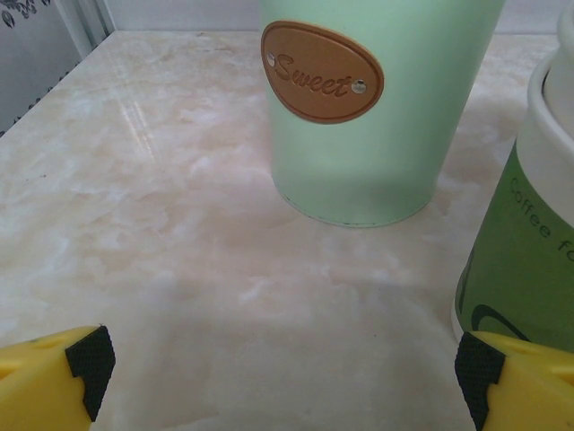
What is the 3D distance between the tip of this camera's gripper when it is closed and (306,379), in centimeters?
6.5

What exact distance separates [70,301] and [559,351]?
0.198m

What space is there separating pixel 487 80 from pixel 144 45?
1.105 ft

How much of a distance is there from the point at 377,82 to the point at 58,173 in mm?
223

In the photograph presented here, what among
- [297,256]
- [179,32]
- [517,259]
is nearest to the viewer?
[517,259]

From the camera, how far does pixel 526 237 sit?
0.092 m

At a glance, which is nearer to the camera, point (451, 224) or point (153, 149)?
point (451, 224)

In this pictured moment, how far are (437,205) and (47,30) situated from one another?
1.433 ft

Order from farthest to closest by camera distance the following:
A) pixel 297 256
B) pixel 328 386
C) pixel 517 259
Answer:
pixel 297 256 > pixel 328 386 > pixel 517 259

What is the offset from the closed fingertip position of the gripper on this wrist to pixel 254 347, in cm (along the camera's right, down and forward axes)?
(-1.3, 2.4, 6.5)

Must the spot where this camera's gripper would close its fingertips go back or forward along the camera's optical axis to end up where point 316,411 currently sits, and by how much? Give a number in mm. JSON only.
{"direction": "forward", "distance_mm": 46}

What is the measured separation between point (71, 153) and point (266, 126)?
0.481 ft

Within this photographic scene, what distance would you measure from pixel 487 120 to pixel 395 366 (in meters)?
0.201

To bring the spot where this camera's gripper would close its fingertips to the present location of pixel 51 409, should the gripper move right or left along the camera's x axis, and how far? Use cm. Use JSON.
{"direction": "left", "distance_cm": 4.9}

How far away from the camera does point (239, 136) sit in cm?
25.9

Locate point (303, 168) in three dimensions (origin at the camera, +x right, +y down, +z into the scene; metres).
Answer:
(0.012, -0.026, 0.181)

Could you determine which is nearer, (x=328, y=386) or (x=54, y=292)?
(x=328, y=386)

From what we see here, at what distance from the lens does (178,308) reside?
173 mm

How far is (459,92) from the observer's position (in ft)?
0.491

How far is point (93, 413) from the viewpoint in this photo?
0.290 feet

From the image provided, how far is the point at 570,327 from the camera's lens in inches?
3.60

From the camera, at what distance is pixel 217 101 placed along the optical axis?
29.4cm

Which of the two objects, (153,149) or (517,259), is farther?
(153,149)

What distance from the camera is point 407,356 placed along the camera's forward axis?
0.152m

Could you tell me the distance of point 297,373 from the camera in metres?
0.150

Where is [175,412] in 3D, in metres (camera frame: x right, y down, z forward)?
(-0.043, 0.079, 0.143)

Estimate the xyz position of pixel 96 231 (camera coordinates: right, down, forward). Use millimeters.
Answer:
(-110, 8, 208)
